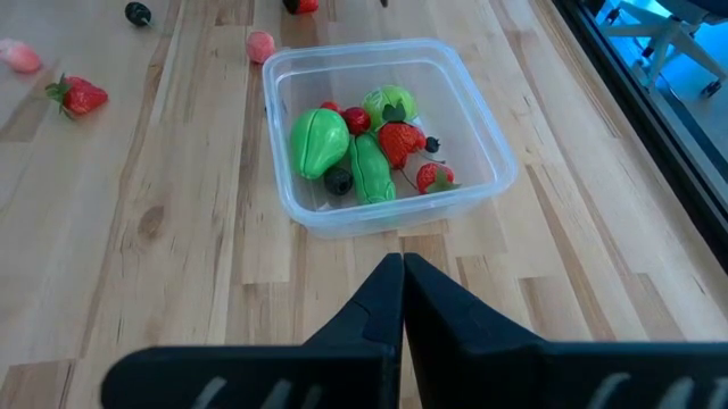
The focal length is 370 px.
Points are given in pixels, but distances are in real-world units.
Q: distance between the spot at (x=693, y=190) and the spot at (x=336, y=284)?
349 mm
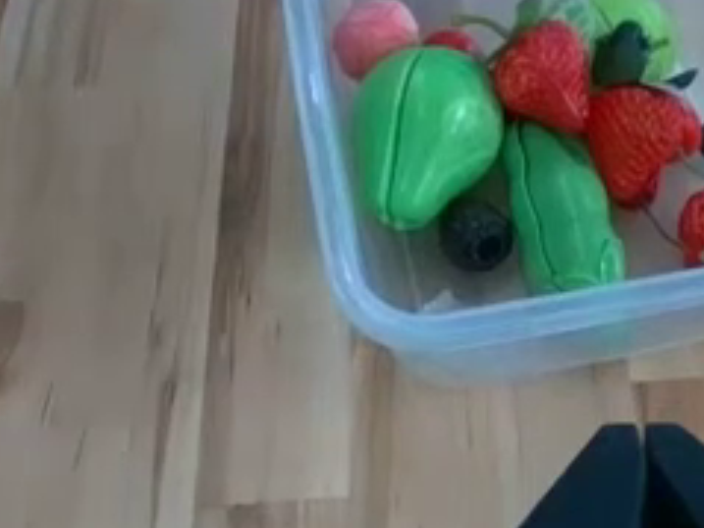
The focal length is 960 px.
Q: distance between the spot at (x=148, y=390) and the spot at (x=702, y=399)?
173 mm
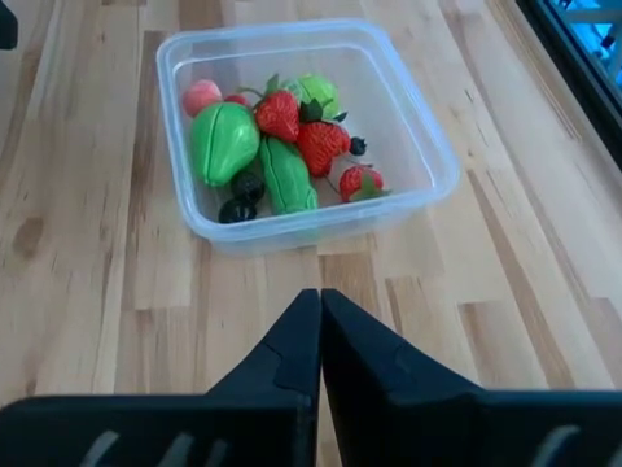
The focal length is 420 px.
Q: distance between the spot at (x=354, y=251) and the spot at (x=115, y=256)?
166 mm
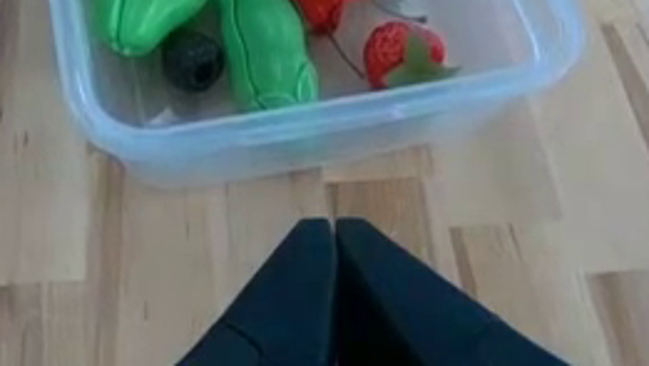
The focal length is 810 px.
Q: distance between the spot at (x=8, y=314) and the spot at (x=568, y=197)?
212 mm
